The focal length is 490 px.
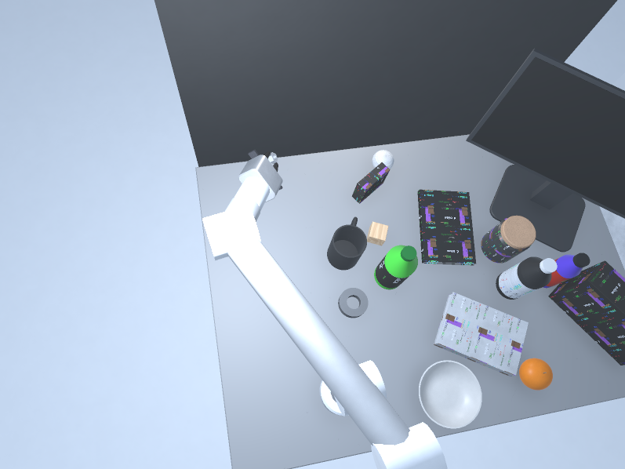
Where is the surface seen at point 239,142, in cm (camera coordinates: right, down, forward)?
(-21.1, -26.7, 143.0)

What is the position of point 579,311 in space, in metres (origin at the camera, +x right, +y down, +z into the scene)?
(0.610, 0.176, 1.127)

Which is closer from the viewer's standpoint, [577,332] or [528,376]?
[528,376]

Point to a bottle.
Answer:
[568, 267]

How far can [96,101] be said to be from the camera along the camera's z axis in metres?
2.130

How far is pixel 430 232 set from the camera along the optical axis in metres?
1.195

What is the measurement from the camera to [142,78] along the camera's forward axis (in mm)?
2191

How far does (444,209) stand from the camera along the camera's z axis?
1.220 m

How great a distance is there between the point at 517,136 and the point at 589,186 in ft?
0.660

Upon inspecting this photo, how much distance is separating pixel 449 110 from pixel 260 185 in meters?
0.821

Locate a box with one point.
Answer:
(370, 183)

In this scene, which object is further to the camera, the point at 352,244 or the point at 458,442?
the point at 458,442

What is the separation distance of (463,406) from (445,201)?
1.575 ft

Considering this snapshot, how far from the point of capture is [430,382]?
1.085 m

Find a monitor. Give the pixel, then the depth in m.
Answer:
(556,146), 1.040 m

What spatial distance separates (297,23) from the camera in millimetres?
1027

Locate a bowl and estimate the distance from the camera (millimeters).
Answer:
[450,394], 1081 millimeters

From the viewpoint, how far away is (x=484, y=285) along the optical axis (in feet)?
3.861

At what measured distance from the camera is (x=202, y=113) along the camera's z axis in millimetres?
1262

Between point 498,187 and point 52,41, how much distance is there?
2.038 m

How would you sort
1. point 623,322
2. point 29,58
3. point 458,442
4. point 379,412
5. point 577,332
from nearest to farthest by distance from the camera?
point 379,412 → point 623,322 → point 577,332 → point 458,442 → point 29,58
